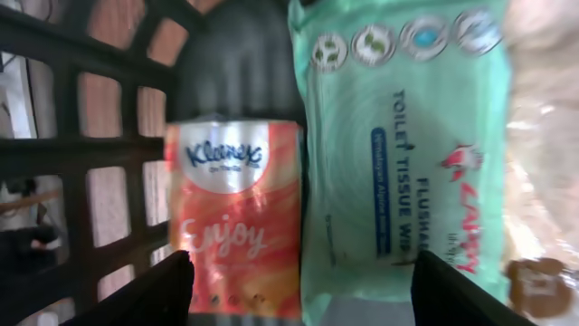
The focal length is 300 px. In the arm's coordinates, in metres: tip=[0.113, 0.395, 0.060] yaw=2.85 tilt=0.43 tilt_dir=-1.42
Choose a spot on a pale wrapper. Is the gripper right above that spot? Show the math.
Pale wrapper: at (534, 281)
Going straight down, the gripper lands at: (294, 253)
Error right in the picture ≈ 0.086 m
Error up in the picture ≈ -0.008 m
Picture right, in the arm's axes = (cos(yaw), sin(yaw)) = (cos(2.85), sin(2.85)) = (-0.958, 0.287)
Picture up, in the arm's axes = (-sin(yaw), cos(yaw)) = (-0.287, -0.958)
Move = error right × picture right + error up × picture up = 0.086 × (-0.958, 0.287) + (-0.008) × (-0.287, -0.958) = (-0.080, 0.032) m
Goal = tip + move = (0.113, 0.395) + (-0.080, 0.032) = (0.033, 0.427) m
Distance to move = √((-0.080)² + 0.032²) = 0.086 m
Lined up (within 0.02 m)? 0.086 ≥ 0.02, so no
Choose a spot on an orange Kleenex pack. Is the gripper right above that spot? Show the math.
Orange Kleenex pack: at (241, 217)
Going straight down, the gripper lands at: (294, 253)
Error right in the picture ≈ -0.020 m
Error up in the picture ≈ 0.013 m
Picture right, in the arm's axes = (cos(yaw), sin(yaw)) = (cos(2.85), sin(2.85)) = (-0.958, 0.287)
Picture up, in the arm's axes = (-sin(yaw), cos(yaw)) = (-0.287, -0.958)
Move = error right × picture right + error up × picture up = -0.020 × (-0.958, 0.287) + 0.013 × (-0.287, -0.958) = (0.015, -0.018) m
Goal = tip + move = (0.113, 0.395) + (0.015, -0.018) = (0.128, 0.377) m
Distance to move = √(0.015² + (-0.018)²) = 0.023 m
Lined up (within 0.02 m)? 0.023 ≥ 0.02, so no
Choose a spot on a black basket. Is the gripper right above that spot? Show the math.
Black basket: at (81, 155)
Going straight down, the gripper lands at: (294, 253)
Error right in the picture ≈ -0.061 m
Error up in the picture ≈ 0.036 m
Picture right, in the arm's axes = (cos(yaw), sin(yaw)) = (cos(2.85), sin(2.85)) = (-0.958, 0.287)
Picture up, in the arm's axes = (-sin(yaw), cos(yaw)) = (-0.287, -0.958)
Move = error right × picture right + error up × picture up = -0.061 × (-0.958, 0.287) + 0.036 × (-0.287, -0.958) = (0.048, -0.052) m
Goal = tip + move = (0.113, 0.395) + (0.048, -0.052) = (0.161, 0.343) m
Distance to move = √(0.048² + (-0.052)²) = 0.071 m
Lined up (within 0.02 m)? 0.071 ≥ 0.02, so no
